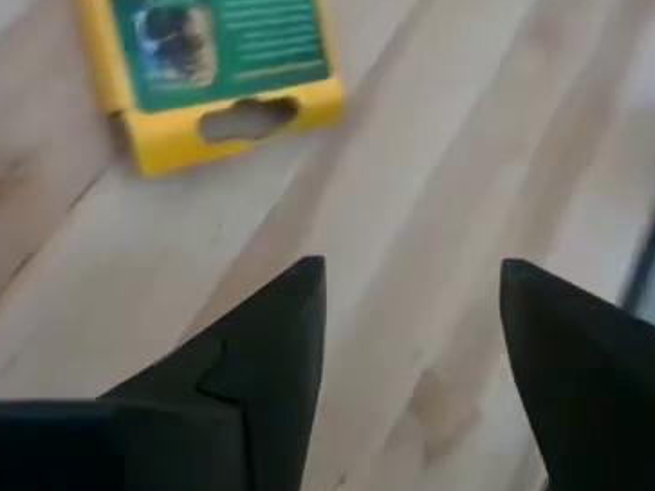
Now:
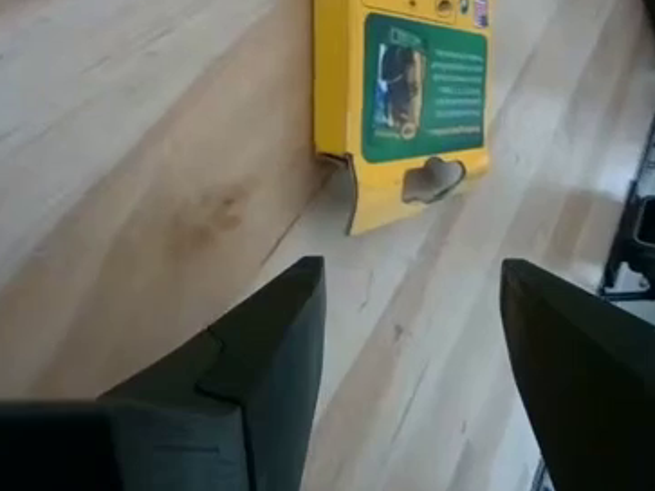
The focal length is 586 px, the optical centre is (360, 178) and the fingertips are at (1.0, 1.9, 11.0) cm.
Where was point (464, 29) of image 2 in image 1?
out of view
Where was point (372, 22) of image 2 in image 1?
out of view
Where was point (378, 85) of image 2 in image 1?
[142, 48]
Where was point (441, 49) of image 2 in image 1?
[232, 0]
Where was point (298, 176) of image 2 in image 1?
[97, 133]
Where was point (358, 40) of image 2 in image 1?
[104, 15]
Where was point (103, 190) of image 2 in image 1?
out of view
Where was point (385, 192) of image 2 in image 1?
[176, 136]
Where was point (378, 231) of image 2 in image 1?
[195, 171]
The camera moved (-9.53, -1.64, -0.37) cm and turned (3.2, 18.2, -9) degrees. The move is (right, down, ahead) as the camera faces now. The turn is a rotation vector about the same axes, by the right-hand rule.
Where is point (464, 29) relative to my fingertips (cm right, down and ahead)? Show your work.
Match in image 1: out of view, so can't triangulate
Estimated depth ~ 15.4 cm
Right of the camera = (x - centre x) * depth / focal length = (464 - 360) * 15.4 / 586 = 2.7 cm
Down from the camera = (y - centre y) * depth / focal length = (29 - 178) * 15.4 / 586 = -3.9 cm
Offset = (right, down, depth) - fingertips = (2.7, -3.9, 15.4) - (1.0, 1.9, 11.0) = (1.7, -5.8, 4.4) cm
Would closing now pinch that exact spot? no
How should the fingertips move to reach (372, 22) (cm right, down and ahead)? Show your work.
Match in image 1: out of view, so can't triangulate
Estimated depth ~ 12.3 cm
Right of the camera = (x - centre x) * depth / focal length = (372 - 360) * 12.3 / 586 = 0.3 cm
Down from the camera = (y - centre y) * depth / focal length = (22 - 178) * 12.3 / 586 = -3.3 cm
Offset = (right, down, depth) - fingertips = (0.3, -3.3, 12.3) - (1.0, 1.9, 11.0) = (-0.7, -5.2, 1.3) cm
Would closing now pinch that exact spot? no
